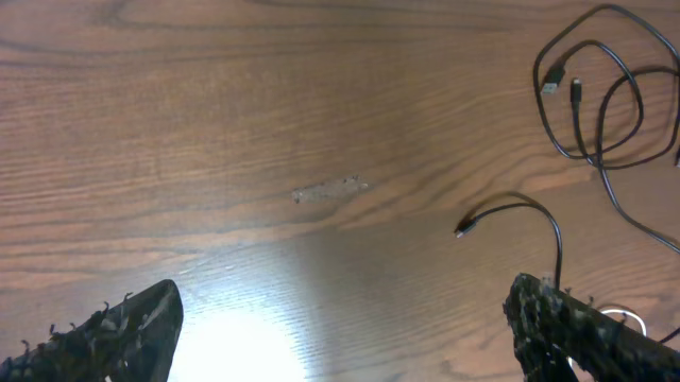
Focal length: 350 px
Depth estimate for the point at <619, 127>, please.
Answer: 42.6 centimeters
Who's closer to the camera, the point at <444, 304> or the point at <626, 352>?
Answer: the point at <626, 352>
Compare the point at <102, 327> with the point at <448, 261>: which one is closer to the camera?
Answer: the point at <102, 327>
From this vantage point, how far off is the point at <383, 72>?
Answer: 37.3 centimeters
How much distance separates the camera from the point at <559, 347>?
Answer: 7.7 centimeters
